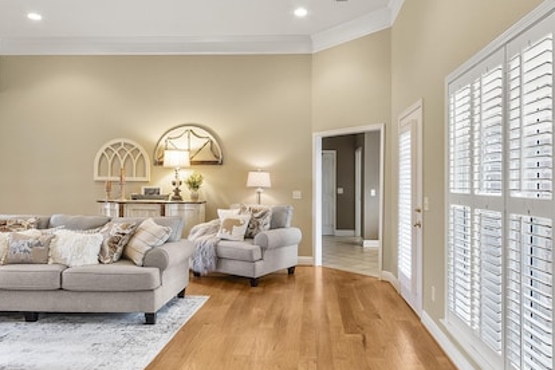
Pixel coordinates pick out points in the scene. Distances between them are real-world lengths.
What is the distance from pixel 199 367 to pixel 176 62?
5108 millimetres

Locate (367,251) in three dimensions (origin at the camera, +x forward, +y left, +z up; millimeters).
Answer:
(7517, -1710, -1240)

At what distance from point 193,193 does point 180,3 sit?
9.07 ft

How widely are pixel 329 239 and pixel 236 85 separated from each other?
14.0 feet

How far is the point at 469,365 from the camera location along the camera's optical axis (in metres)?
2.46

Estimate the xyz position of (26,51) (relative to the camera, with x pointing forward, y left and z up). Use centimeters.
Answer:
(672, 407, 217)

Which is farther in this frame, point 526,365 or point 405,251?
point 405,251

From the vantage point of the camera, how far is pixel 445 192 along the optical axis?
2.97 metres

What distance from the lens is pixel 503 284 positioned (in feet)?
6.65

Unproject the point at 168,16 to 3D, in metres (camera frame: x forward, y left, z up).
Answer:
(5.56, 1.48, 2.31)

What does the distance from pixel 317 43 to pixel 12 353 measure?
5.22 meters

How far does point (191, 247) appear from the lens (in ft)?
14.0

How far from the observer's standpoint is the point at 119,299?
3582 millimetres

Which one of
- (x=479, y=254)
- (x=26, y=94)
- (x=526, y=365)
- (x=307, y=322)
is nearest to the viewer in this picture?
(x=526, y=365)

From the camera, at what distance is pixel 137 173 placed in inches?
264

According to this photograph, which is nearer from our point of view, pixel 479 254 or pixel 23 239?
pixel 479 254

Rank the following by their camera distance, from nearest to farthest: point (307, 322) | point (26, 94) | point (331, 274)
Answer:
point (307, 322) → point (331, 274) → point (26, 94)

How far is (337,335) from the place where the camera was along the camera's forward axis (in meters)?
3.29

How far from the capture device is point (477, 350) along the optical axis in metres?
2.37

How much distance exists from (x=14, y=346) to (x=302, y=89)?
4788mm

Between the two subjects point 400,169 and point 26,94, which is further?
point 26,94

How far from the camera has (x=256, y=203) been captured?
21.0 feet

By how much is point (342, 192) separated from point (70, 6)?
21.7 ft
